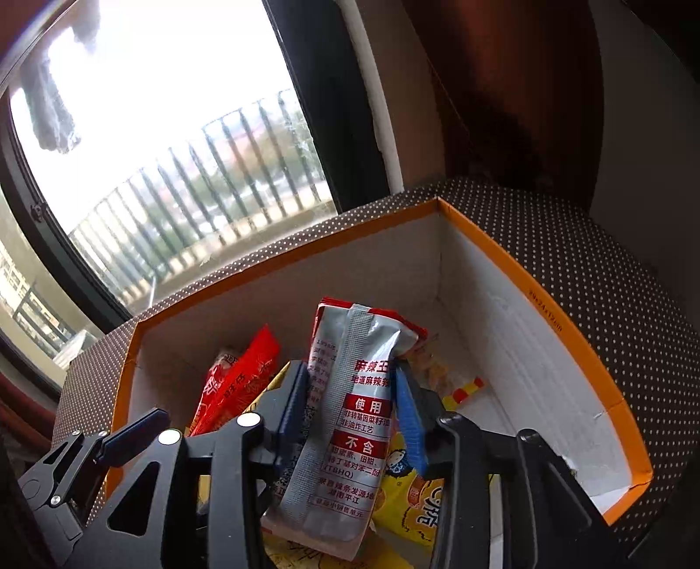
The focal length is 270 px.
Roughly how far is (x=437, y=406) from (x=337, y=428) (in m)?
0.039

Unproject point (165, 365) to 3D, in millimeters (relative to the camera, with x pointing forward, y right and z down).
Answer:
(201, -165, 57)

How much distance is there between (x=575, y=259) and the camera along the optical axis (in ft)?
0.814

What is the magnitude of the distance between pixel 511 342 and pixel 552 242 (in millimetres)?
227

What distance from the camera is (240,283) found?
19.7 cm

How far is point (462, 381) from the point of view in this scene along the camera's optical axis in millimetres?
200

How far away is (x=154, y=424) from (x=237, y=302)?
116 millimetres

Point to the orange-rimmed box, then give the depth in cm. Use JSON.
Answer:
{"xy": [522, 327], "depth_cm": 14.0}

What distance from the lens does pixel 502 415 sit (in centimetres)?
17.2

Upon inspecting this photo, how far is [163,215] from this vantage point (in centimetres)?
50.3

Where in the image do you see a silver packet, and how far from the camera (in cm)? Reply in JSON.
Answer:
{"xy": [350, 420], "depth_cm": 9.8}

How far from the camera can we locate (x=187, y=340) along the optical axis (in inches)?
8.36

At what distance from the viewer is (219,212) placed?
556 millimetres

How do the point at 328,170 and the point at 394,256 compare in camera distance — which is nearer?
the point at 394,256

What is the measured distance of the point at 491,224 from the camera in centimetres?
33.1

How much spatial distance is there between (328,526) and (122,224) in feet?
2.362

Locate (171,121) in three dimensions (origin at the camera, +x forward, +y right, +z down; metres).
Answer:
(0.369, -0.360, -0.371)

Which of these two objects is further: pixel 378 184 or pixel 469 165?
pixel 378 184

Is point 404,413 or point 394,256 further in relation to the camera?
point 394,256
